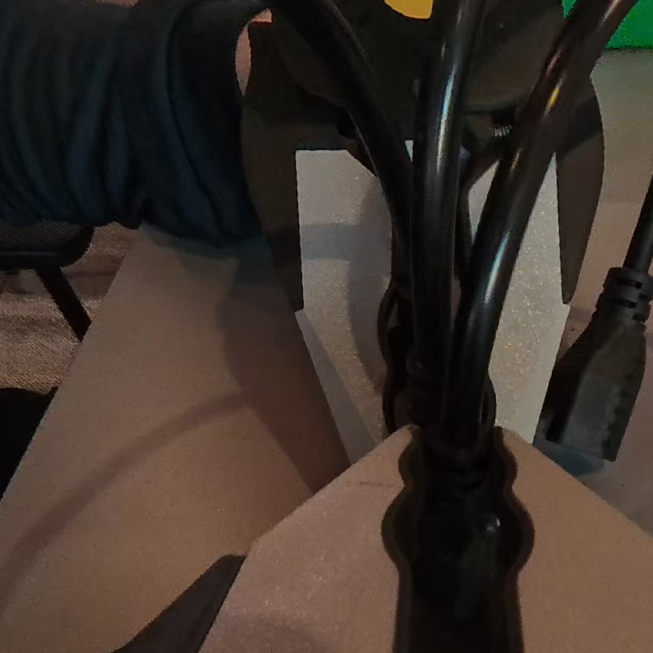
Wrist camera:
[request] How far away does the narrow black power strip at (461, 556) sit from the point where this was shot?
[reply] It's roughly 13.6 centimeters from the lens.
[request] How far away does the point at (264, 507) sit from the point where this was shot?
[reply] It's roughly 22.3 centimeters from the lens.
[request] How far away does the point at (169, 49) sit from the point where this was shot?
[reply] It's roughly 31.1 centimeters from the lens.
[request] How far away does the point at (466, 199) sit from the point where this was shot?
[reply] It's roughly 18.1 centimeters from the lens.
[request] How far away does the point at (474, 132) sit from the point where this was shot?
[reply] It's roughly 18.6 centimeters from the lens.
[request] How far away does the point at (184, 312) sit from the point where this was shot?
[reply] It's roughly 30.8 centimeters from the lens.
